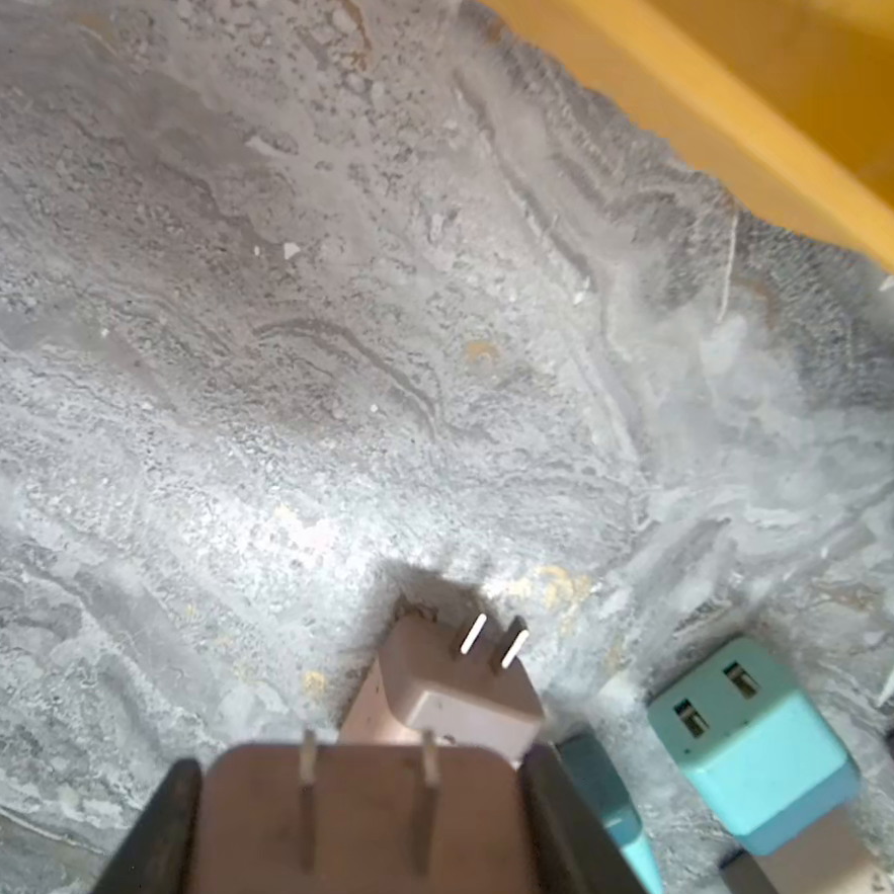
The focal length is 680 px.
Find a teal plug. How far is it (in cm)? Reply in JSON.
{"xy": [753, 745], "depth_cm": 18.8}
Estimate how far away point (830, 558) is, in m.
0.20
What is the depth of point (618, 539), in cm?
19.2
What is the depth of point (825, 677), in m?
0.22
